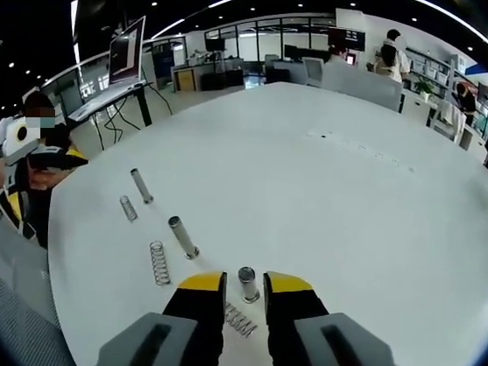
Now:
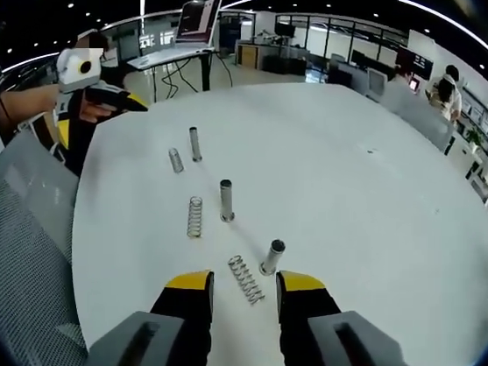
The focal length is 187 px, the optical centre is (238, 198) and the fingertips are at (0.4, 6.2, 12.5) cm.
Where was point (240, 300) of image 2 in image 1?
[232, 336]
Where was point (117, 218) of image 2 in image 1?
[89, 282]
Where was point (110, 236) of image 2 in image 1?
[88, 302]
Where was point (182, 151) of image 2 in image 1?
[133, 196]
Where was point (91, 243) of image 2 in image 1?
[74, 313]
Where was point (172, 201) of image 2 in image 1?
[134, 252]
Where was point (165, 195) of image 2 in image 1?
[126, 248]
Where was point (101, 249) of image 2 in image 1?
[84, 317]
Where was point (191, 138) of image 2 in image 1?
[135, 181]
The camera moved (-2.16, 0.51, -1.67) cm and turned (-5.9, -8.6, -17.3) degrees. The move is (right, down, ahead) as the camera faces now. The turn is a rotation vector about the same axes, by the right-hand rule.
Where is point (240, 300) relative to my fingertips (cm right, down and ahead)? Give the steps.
Match in image 1: (232, 336)
Lens distortion: too large to triangulate
Depth ≈ 15.6 cm
Right of the camera ≈ 0.2 cm
Down from the camera ≈ 9.6 cm
From the fingertips = (right, down, depth) − fingertips = (0.2, 9.6, 15.6) − (0.4, 6.2, 12.5) = (-0.2, 3.4, 3.1) cm
Between the fingers? no
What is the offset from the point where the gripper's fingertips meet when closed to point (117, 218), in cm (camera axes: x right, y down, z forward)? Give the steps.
Match in image 1: (89, 282)
Lens distortion: too large to triangulate
Depth ≈ 21.5 cm
Right of the camera ≈ -16.4 cm
Down from the camera ≈ 2.7 cm
From the fingertips = (right, down, depth) − fingertips = (-16.4, 2.7, 21.5) − (0.4, 6.2, 12.5) = (-16.8, -3.5, 9.0) cm
Between the fingers? no
